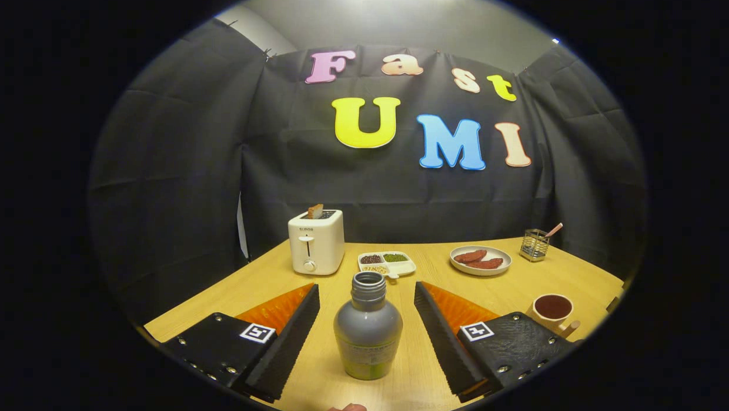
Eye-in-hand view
Find the distance between the slice at x=315, y=211 and the camera. I need it in millimeters. Say it as you would aloud.
Answer: five hundred twenty millimetres
From the camera's point of view, is the toaster at x=315, y=241 more than 240 millimetres away?
Answer: yes
Report the depth value at the bottle at x=368, y=335. I need it in millimeters. Say it as you would aloud.
Answer: one hundred seventeen millimetres
Find the distance between the table at x=503, y=285 and the bottle at x=368, y=335. I need it in millimeters. Say it as you would aloud.
Answer: four hundred eight millimetres
nearer the camera? the spot at pixel x=261, y=259 or the table at x=503, y=285
Answer: the table at x=503, y=285
camera to the spot at pixel x=418, y=103 distance pls
I need it in millimeters. Say it as you would aloud.
Answer: seven hundred eighty millimetres
is the spot at pixel x=306, y=230 closer than 200 millimetres to the camera
Answer: no
Please give distance of the slice at x=315, y=211 from the toaster at x=315, y=241. I need it in millimeters. Say it as you would aloud.
Answer: one hundred fifteen millimetres
